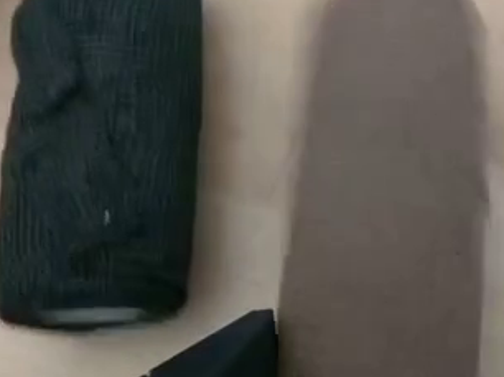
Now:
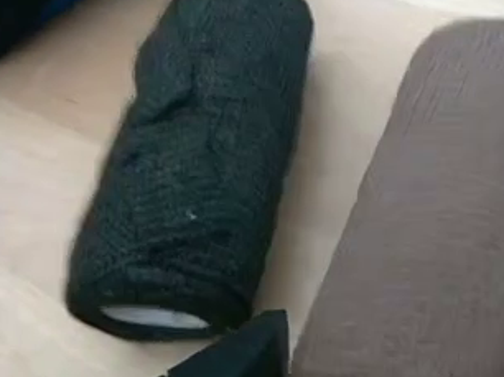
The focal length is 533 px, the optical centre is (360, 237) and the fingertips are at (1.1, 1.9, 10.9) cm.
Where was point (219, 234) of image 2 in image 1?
[139, 230]
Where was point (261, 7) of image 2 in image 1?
out of view
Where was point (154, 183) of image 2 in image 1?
[59, 187]
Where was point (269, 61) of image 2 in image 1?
[158, 31]
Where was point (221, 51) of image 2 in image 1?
[103, 25]
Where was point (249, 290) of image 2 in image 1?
[181, 276]
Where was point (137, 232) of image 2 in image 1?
[54, 242]
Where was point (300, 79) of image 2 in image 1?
[197, 45]
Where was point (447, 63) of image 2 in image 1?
[358, 24]
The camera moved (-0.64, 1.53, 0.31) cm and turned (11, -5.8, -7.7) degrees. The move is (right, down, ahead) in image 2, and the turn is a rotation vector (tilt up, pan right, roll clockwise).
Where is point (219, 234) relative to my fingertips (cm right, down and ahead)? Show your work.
Match in image 1: (139, 230)
Lens distortion: small
With the camera's turn undone = (139, 230) rotated by (-11, 5.8, 7.7) degrees = (194, 306)
Parallax in y = 306 − 234 = 72 px
Pixels from centre = 306 − 237 = 69 px
Depth = (focal length × move down − pixels from centre × move ahead) / parallax = (533 × 1.53 − 69 × 0.31) / 72 = (815.49 − 21.39) / 72 = 794.1 / 72 = 11.0 cm
Right of the camera = (x − centre x) × depth / focal length = (219 − 360) × 11.0 / 533 = -2.9 cm
Down from the camera = (y − centre y) × depth / focal length = (234 − 237) × 11.0 / 533 = -0.1 cm
From the fingertips = (right, down, depth) − fingertips = (-2.9, -0.1, 11.0) − (1.1, 1.9, 10.9) = (-4.0, -2.0, 0.1) cm
Is that point where the fingertips would close? maybe
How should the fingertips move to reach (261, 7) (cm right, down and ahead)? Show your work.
Match in image 1: out of view, so can't triangulate
Estimated depth ≈ 14.1 cm
Right of the camera = (x − centre x) × depth / focal length = (261 − 360) × 14.1 / 533 = -2.6 cm
Down from the camera = (y − centre y) × depth / focal length = (7 − 237) × 14.1 / 533 = -6.1 cm
From the fingertips = (right, down, depth) − fingertips = (-2.6, -6.1, 14.1) − (1.1, 1.9, 10.9) = (-3.7, -8.0, 3.2) cm
Is that point where the fingertips would close? no
